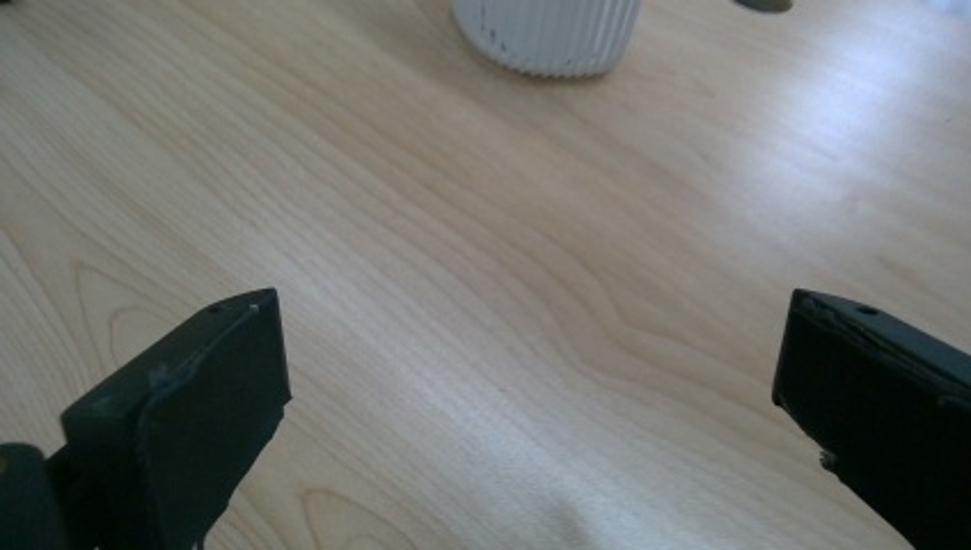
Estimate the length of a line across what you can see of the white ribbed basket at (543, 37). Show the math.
Real size ~ 8.5 cm
Opposite edges: (468, 37), (628, 37)
Apparent size = 628 - 468 = 160 px
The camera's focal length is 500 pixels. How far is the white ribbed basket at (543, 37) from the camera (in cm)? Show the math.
Distance = focal length * real size / apparent size = 500 * 8.5 / 160 = 26.6 cm
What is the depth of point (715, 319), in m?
0.20
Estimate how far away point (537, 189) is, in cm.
22.8
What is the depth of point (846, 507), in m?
0.16
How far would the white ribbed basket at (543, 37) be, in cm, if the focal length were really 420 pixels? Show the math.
Distance = focal length * real size / apparent size = 420 * 8.5 / 160 = 22.3 cm
